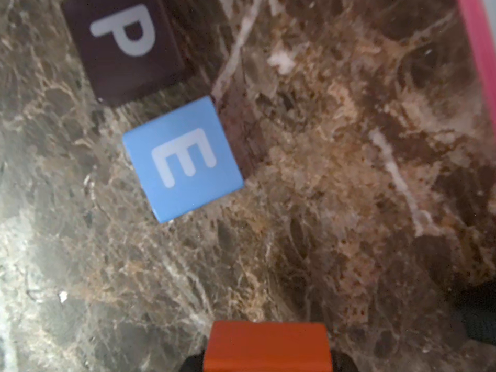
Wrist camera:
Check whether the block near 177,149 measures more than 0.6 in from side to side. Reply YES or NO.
YES
